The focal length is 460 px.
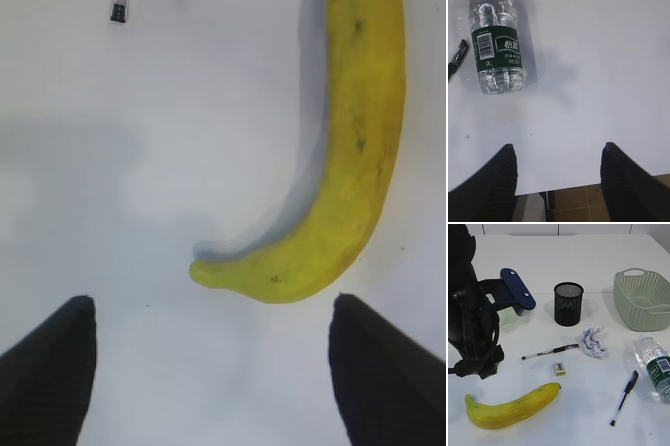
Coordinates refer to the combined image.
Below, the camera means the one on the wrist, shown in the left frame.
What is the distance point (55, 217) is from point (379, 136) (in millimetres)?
207

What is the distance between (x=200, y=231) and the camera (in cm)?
28.1

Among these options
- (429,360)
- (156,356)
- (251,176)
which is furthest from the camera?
(156,356)

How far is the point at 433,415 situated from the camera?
0.233 feet

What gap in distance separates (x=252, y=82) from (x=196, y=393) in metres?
0.208

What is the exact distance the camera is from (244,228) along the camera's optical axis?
0.273 m

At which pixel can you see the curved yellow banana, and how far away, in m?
[344,175], 0.213 m

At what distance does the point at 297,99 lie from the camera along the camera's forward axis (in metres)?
0.244

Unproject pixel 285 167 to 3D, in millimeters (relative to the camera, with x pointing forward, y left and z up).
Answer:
(257, -35, 31)

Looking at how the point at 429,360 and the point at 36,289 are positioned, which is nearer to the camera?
the point at 429,360

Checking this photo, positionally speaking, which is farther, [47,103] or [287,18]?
[47,103]

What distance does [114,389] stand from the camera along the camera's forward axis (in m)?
0.335

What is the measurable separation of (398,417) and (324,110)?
0.185 m

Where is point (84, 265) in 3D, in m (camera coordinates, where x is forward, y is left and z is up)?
(0.308, 0.093, -0.028)

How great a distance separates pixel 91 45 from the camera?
0.260 m

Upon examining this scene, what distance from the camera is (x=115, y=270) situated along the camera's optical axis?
304 mm

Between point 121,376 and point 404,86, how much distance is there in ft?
0.849

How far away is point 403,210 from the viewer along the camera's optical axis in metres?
0.249
